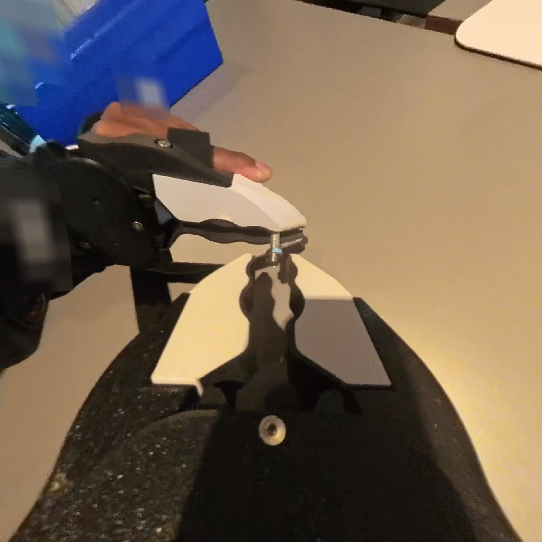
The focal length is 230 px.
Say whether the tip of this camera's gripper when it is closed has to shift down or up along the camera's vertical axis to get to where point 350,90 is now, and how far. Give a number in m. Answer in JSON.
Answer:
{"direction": "up", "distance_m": 0.179}

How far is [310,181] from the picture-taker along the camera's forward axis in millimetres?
209

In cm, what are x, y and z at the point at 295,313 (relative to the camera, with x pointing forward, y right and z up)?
(10.4, 1.1, -1.9)

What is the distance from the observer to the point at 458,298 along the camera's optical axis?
5.32 inches

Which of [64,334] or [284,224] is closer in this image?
[284,224]

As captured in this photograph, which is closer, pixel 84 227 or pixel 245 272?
pixel 245 272

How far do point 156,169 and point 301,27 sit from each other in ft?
1.24

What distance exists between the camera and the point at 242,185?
12.6 centimetres

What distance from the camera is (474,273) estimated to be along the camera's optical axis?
0.451 feet

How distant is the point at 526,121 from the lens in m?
0.16

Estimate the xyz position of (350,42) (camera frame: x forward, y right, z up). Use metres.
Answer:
(0.273, 0.095, 0.274)

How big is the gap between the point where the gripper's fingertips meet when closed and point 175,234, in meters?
0.07

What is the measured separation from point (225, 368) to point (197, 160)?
0.340 feet

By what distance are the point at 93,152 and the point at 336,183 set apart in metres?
0.17

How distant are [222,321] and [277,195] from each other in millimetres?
90

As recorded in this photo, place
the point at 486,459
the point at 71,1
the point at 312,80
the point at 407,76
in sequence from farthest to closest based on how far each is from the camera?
the point at 71,1 → the point at 312,80 → the point at 407,76 → the point at 486,459

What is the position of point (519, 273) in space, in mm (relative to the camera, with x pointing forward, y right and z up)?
(130, 142, -2)

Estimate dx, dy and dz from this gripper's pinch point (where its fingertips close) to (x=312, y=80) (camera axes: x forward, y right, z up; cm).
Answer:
(12.4, 4.9, 21.3)

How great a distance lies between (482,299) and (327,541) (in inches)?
5.90

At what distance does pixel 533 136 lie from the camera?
0.516 feet

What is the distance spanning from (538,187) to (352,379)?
0.19 metres

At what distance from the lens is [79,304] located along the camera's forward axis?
24.7cm

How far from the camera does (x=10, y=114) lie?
1.93m

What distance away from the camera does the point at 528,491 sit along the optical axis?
0.323 feet

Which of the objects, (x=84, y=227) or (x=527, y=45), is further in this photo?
(x=527, y=45)

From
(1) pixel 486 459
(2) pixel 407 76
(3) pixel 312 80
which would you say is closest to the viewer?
(1) pixel 486 459

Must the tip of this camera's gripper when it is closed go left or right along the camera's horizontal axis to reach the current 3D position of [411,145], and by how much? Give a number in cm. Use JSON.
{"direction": "right", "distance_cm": 11.6}
